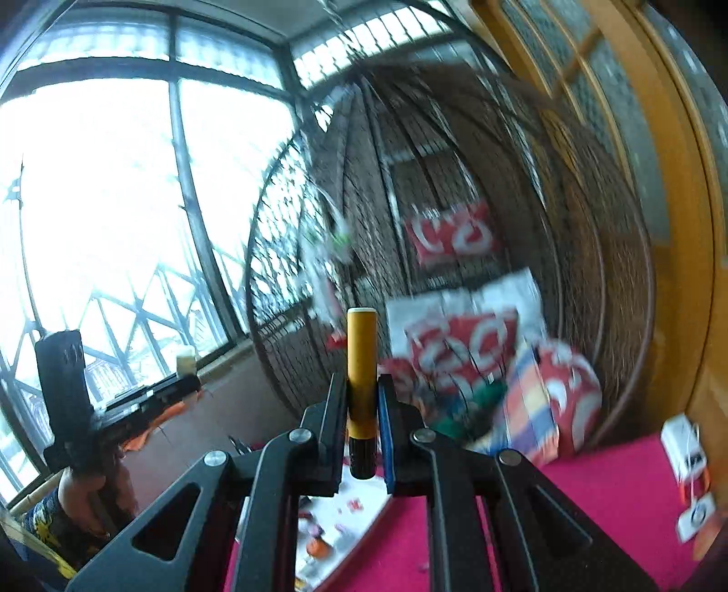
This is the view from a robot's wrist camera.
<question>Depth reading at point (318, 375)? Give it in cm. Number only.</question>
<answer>85.3</answer>
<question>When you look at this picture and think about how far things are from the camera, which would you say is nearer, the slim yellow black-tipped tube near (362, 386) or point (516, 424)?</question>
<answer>slim yellow black-tipped tube near (362, 386)</answer>
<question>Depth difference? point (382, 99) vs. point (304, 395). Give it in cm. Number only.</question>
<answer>33.6</answer>
